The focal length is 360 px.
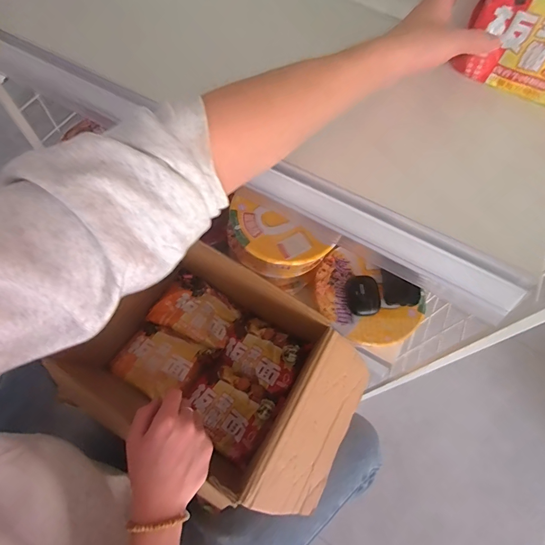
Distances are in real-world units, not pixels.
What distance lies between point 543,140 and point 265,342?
18.60 inches

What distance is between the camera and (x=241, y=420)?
0.568 m

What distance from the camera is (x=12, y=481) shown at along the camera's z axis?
25.1 centimetres

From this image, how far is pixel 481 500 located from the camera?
98.5 centimetres

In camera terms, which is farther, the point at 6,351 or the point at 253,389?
the point at 253,389

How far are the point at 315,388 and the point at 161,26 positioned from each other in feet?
1.975

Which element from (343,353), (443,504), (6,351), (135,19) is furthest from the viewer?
(443,504)

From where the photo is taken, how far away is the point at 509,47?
386 mm

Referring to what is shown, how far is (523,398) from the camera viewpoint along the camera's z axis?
1.083 meters

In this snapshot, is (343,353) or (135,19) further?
(135,19)

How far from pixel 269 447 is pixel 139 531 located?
0.147 meters

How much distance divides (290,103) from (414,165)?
28.5 centimetres

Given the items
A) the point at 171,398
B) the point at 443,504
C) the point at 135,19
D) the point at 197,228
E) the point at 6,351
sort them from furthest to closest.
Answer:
the point at 443,504 → the point at 135,19 → the point at 171,398 → the point at 197,228 → the point at 6,351

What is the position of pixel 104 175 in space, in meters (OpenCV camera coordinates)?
(-0.087, -0.050, 0.185)

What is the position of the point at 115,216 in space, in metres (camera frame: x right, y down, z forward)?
(-0.083, -0.030, 0.188)

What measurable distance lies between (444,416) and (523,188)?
0.841m

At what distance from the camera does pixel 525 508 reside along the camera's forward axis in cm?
97.4

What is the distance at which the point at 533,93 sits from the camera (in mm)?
399

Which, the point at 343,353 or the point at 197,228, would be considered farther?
the point at 343,353

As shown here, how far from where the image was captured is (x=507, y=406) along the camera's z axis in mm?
1066

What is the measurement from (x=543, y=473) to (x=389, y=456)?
0.435 metres

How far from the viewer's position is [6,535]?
0.206 m

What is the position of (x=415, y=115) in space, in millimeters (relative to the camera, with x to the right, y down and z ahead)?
(183, -201, 454)
